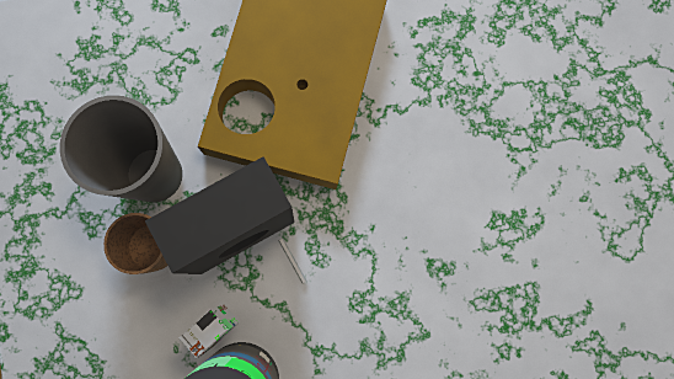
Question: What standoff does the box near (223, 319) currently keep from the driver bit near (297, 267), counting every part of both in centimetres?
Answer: 5.7

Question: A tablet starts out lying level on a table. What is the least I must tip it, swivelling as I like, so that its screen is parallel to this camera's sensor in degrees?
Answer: 11

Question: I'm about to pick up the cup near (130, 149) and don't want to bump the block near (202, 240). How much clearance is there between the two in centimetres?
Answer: 2.0

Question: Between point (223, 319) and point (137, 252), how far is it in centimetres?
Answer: 10.0

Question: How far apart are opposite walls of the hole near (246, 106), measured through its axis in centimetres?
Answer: 4.5

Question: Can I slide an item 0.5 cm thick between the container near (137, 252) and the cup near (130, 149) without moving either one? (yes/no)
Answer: yes

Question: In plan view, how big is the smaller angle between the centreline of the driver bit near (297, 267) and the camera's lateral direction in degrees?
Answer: 60

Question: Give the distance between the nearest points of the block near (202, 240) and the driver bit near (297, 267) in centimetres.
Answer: 0.6

